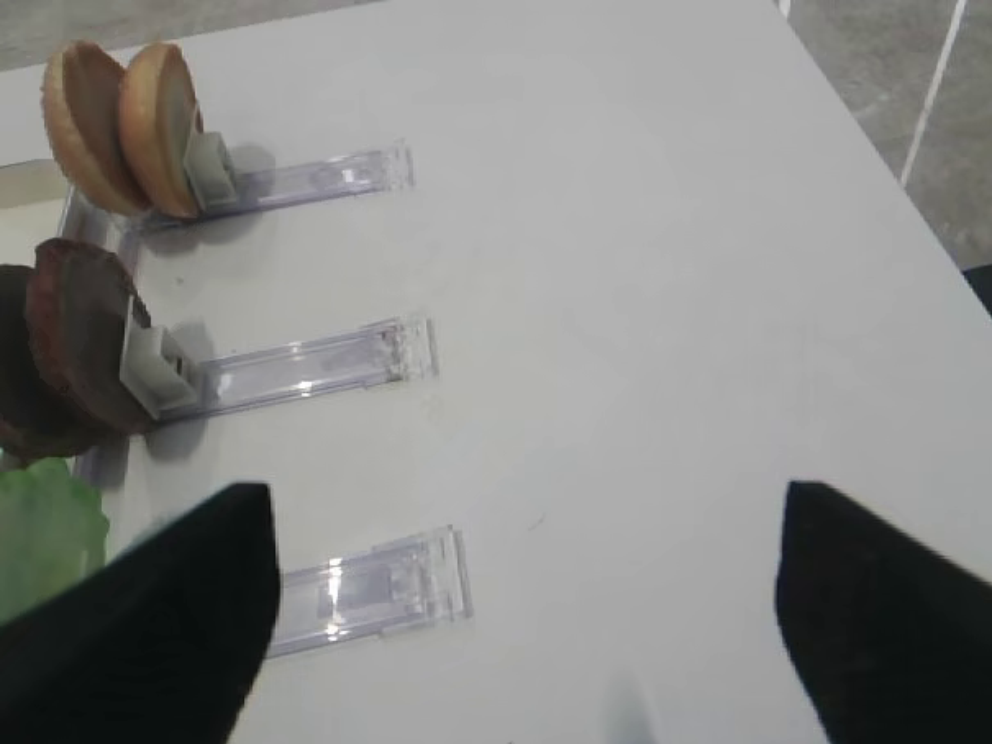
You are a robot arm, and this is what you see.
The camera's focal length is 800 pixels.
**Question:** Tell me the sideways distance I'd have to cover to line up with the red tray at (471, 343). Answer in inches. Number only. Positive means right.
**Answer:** can't see any red tray

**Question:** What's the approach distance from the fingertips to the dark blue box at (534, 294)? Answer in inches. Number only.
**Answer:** dark blue box not visible

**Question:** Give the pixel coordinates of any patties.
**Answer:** (76, 343)

